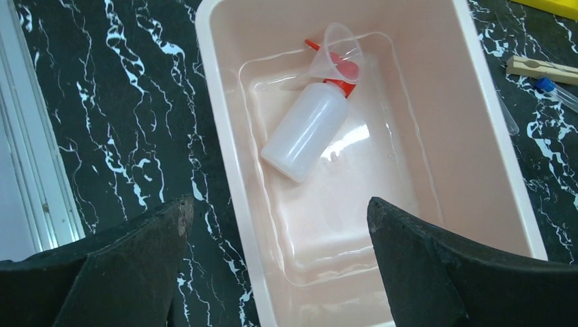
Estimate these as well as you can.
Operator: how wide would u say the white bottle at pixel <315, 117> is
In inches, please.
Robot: about 2.2 in
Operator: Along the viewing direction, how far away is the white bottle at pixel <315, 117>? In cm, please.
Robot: about 32.1 cm
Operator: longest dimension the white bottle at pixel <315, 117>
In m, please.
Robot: about 0.115 m
